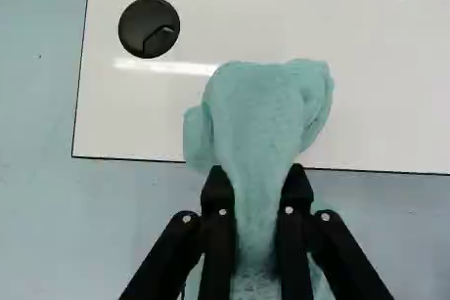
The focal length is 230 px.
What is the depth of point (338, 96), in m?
0.311
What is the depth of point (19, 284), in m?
1.045
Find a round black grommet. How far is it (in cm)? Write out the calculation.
Location: (150, 27)
Endpoints: (117, 27), (179, 27)
Apparent size = 179 − 117 = 62 px
Physical size ≈ 9.0 cm
Depth = focal length × physical size / apparent size = 230 × 9.0 / 62 = 33.4 cm
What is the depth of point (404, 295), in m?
0.998
